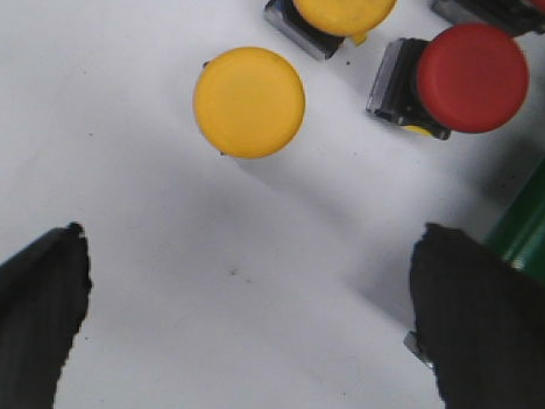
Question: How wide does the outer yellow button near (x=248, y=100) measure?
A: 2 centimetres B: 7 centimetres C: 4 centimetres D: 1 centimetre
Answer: C: 4 centimetres

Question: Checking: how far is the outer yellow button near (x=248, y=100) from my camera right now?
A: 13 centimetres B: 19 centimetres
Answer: B: 19 centimetres

